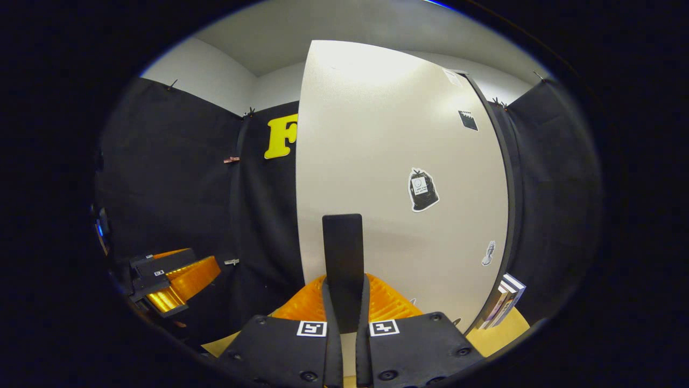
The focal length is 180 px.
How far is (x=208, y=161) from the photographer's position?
841 millimetres

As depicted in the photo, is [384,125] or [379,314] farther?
[384,125]

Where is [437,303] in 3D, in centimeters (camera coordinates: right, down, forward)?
(11.6, 15.1, 15.8)

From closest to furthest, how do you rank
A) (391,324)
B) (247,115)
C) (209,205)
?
1. (391,324)
2. (209,205)
3. (247,115)

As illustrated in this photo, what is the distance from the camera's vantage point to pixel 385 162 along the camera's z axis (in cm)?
17.0

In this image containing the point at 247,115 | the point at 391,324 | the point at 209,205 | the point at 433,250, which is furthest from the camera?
the point at 247,115

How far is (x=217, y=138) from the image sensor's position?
0.929 metres

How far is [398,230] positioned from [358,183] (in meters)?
0.066

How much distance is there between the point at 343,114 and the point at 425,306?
0.908 ft

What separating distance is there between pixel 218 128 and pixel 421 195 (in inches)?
55.60

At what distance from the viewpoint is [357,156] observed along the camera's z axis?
170 millimetres

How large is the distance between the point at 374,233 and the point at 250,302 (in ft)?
2.817

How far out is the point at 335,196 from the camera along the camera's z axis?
0.165m

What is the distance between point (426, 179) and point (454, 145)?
0.219ft

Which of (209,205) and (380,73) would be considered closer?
(380,73)

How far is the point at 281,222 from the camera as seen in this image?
35.92 inches

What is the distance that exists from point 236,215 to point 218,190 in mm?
225

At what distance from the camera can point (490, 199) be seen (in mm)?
165

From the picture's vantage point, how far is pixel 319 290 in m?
0.114

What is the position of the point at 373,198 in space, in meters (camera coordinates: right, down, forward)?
(0.027, 0.000, 0.167)

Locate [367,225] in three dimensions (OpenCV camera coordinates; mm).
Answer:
(21, 30, 165)

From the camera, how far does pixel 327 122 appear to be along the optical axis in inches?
6.74

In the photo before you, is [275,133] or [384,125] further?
[275,133]
